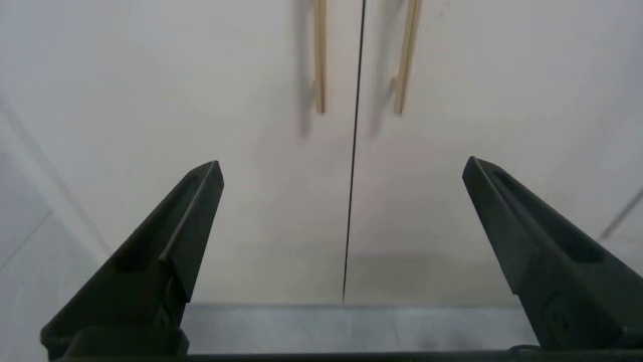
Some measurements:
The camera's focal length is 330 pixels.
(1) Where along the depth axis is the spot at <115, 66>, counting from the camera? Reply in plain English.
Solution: The distance between the lens and the spot at <115, 66> is 301 millimeters.
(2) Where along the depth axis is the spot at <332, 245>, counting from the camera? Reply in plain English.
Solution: The distance between the lens and the spot at <332, 245> is 499 millimeters.
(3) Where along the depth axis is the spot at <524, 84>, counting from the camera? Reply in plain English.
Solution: The distance between the lens and the spot at <524, 84> is 321 millimeters.
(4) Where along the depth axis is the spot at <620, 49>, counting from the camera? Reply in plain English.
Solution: The distance between the lens and the spot at <620, 49> is 299 millimeters.
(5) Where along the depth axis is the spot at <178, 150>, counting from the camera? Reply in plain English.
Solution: The distance between the lens and the spot at <178, 150> is 368 millimeters.
